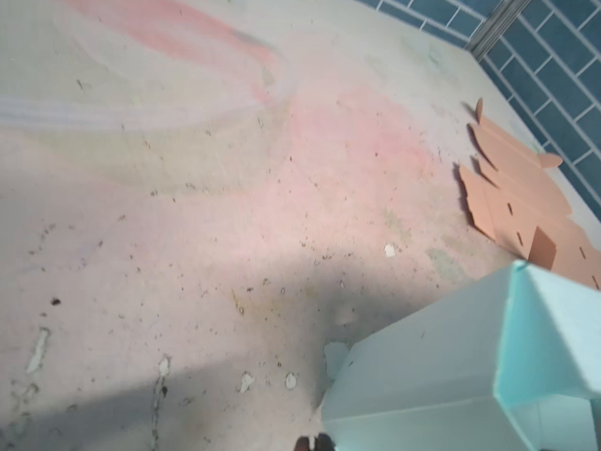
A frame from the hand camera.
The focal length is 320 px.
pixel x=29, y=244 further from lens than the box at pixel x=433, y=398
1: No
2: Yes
2: Yes
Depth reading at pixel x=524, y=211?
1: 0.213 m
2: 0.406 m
2: 0.406 m
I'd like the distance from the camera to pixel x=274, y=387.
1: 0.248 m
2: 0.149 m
2: 0.149 m
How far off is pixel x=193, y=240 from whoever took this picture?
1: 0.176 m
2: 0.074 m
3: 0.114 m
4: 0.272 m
1: 0.176 m
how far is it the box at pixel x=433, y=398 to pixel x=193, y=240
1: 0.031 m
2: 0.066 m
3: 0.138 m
3: 0.138 m
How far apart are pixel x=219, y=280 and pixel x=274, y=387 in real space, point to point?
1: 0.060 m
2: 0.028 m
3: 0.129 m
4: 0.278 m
1: 0.060 m
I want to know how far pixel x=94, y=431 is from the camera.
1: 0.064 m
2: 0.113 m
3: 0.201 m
2: 0.113 m
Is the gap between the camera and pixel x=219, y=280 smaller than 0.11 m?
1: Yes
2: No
2: No
